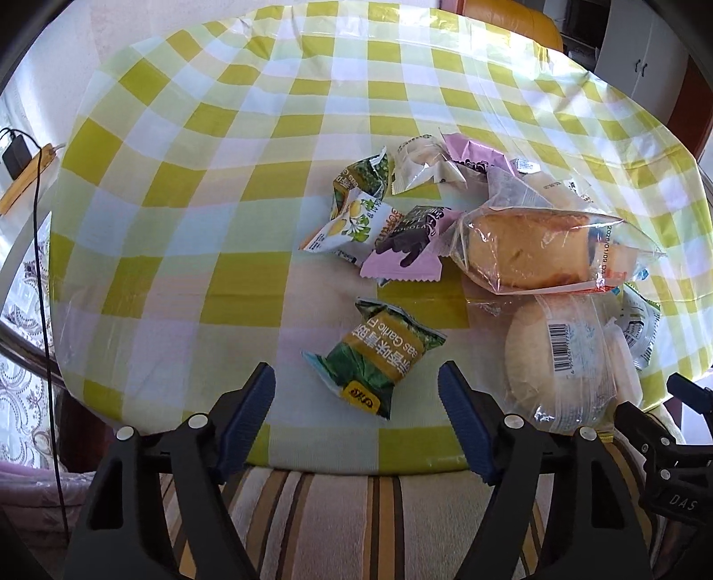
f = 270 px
How much depth separates pixel (x=314, y=288) from pixel (x=391, y=191) in cm?
=> 4.3
How much depth separates pixel (x=420, y=508) from pixel (x=194, y=406) in cm?
=> 3.5
How much depth separates pixel (x=140, y=358) from pixel (x=569, y=158) in cm?
=> 13.6
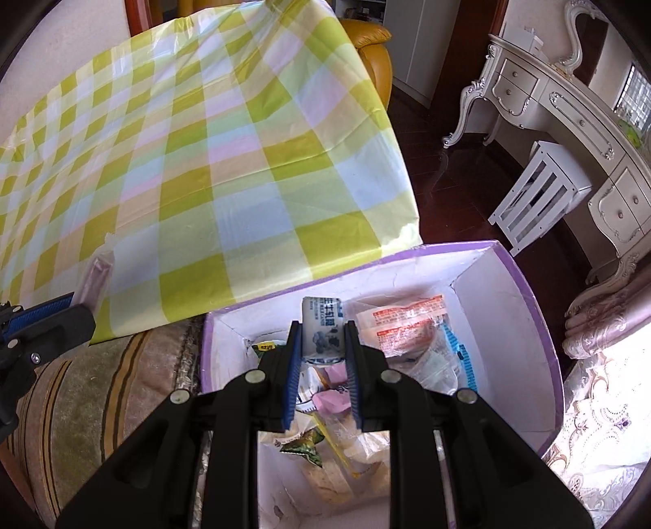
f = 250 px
How much depth separates pixel (x=472, y=387) from pixel (x=483, y=109) in cm?
=> 82.8
How much depth separates pixel (x=176, y=254) from pixel (x=474, y=140) in cm?
=> 113.5
How much depth separates pixel (x=365, y=201) from pixel (x=428, y=117) in cm?
=> 116.3
